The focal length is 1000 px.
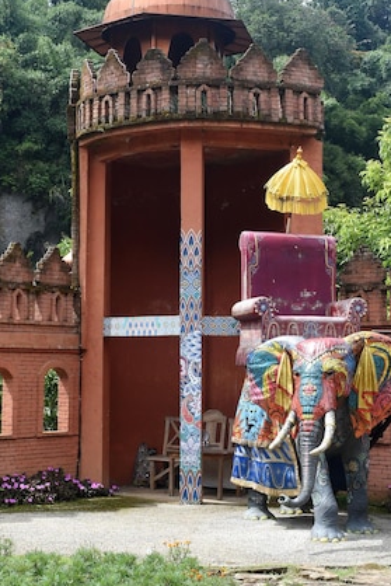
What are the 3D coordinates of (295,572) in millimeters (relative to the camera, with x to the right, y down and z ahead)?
(947, 2661, 9544)

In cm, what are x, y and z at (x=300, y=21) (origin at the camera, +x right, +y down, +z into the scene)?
(517, -1335, 4950)

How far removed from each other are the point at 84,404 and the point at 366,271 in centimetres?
504

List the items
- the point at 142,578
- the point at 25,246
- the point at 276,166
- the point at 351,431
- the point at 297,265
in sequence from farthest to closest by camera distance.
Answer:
the point at 25,246, the point at 276,166, the point at 297,265, the point at 351,431, the point at 142,578

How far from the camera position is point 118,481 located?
18085 mm

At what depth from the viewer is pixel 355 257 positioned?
16.1 m

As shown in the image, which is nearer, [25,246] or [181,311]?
[181,311]

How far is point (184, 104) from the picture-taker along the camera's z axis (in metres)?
15.2

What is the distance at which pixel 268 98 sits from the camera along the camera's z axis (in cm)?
1547

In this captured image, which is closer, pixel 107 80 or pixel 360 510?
pixel 360 510

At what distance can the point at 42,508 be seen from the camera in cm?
1458

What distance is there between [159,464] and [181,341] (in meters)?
3.65

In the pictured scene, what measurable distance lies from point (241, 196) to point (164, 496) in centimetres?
585

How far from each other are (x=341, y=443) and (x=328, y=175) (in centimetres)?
2887

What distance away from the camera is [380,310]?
1559 cm

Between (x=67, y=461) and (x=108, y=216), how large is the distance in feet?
13.5

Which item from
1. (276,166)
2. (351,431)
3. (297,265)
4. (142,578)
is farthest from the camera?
(276,166)

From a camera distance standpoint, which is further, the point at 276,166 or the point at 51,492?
the point at 276,166

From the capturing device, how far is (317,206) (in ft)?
49.5

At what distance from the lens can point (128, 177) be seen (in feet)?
61.6

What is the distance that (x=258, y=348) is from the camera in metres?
12.6

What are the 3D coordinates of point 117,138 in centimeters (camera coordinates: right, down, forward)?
(-126, -248, 1609)

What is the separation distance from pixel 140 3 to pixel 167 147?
3.05 metres
